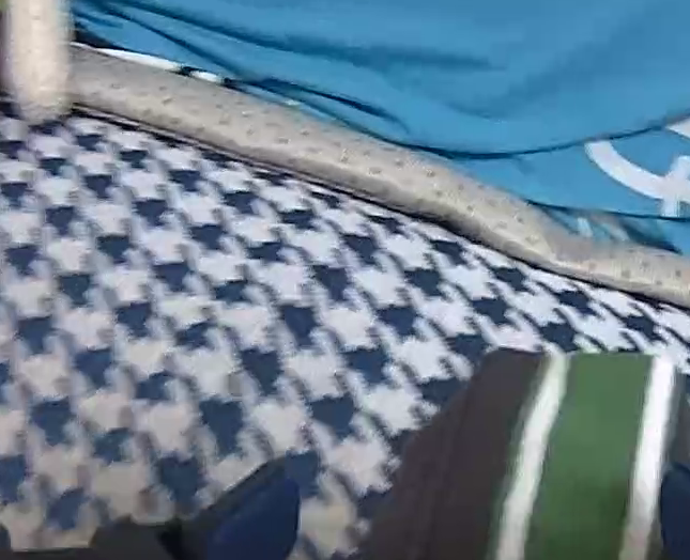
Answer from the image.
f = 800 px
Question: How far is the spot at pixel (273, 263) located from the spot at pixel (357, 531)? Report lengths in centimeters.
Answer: 9.9 centimetres

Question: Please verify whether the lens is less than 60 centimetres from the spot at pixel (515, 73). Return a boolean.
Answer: true

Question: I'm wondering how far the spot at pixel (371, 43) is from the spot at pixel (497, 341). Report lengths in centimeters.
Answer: 14.0 centimetres

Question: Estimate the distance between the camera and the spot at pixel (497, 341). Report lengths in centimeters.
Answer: 25.5 centimetres

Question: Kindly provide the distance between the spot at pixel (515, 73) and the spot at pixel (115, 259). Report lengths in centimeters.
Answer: 16.6 centimetres

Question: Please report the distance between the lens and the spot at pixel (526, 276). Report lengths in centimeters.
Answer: 28.5 centimetres

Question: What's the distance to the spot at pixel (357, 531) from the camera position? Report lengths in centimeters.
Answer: 20.0 centimetres

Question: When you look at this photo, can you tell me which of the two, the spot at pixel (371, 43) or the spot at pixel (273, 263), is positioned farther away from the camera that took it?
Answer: the spot at pixel (371, 43)

